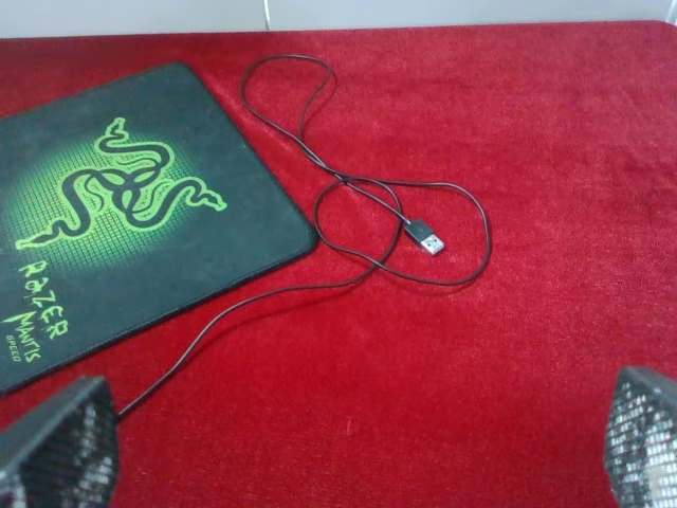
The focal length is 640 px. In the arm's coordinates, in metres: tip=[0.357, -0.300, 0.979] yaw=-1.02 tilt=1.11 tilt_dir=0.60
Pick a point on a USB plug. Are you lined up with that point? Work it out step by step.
USB plug: at (430, 238)
Going straight down, the gripper lands: below the image
Gap right in the image ≈ 0.039 m
Gap up in the image ≈ 0.257 m
Image right, in the arm's axes = (cos(yaw), sin(yaw)) = (cos(-1.02), sin(-1.02)) = (0.523, -0.852)
Image up, in the arm's axes = (-sin(yaw), cos(yaw)) = (0.852, 0.523)
Move = gap right × image right + gap up × image up = 0.039 × (0.523, -0.852) + 0.257 × (0.852, 0.523) = (0.239, 0.101) m
New position = tip + move = (0.357, -0.300) + (0.239, 0.101) = (0.596, -0.199) m
Length of the move = √(0.239² + 0.101²) = 0.259 m
Lined up (within 0.02 m)? 0.259 ≥ 0.02, so no
